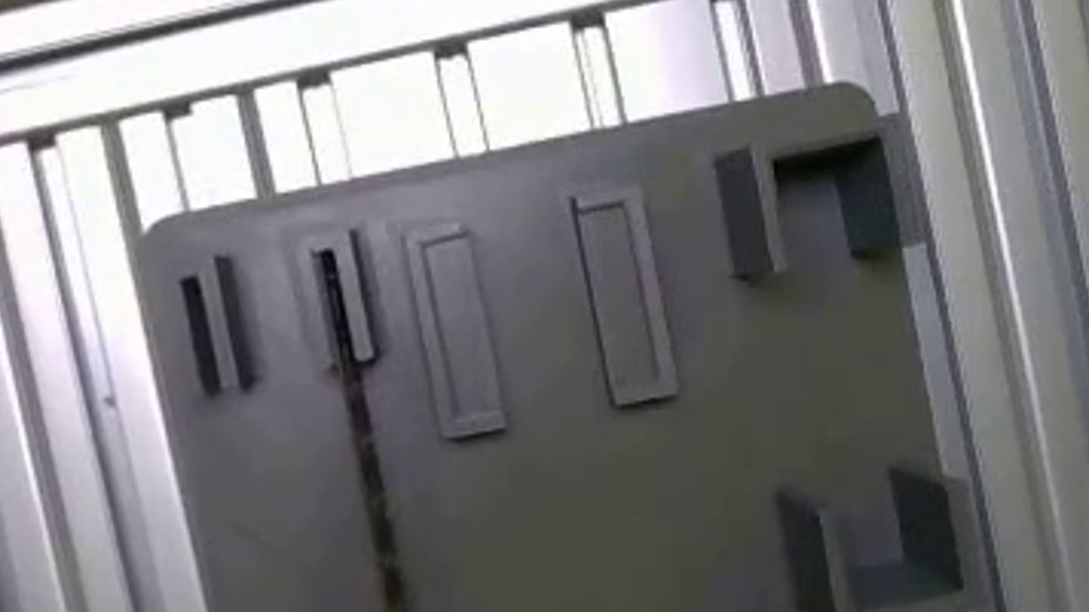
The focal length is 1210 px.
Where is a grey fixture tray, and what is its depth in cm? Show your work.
Pixel: (631, 344)
Endpoints: (209, 597), (933, 461)
Apparent span = sqrt((933 - 209)^2 + (597 - 461)^2) = 737 px
Real span: about 20.5 cm
Distance from the camera = focal length * real span / apparent span = 1210 * 20.5 / 737 = 33.7 cm
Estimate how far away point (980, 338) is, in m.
0.340
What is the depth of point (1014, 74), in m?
0.338
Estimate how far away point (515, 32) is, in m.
0.340
